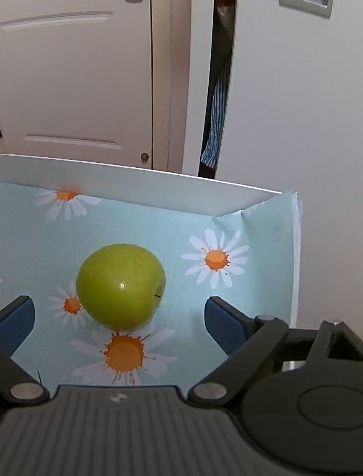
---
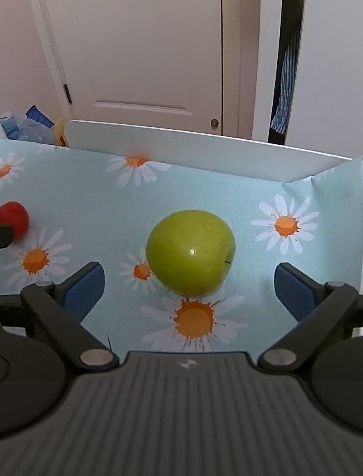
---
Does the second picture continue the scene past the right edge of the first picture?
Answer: no
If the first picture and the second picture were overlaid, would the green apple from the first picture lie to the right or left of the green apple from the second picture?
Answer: left
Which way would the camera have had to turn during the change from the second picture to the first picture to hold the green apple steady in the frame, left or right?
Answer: left
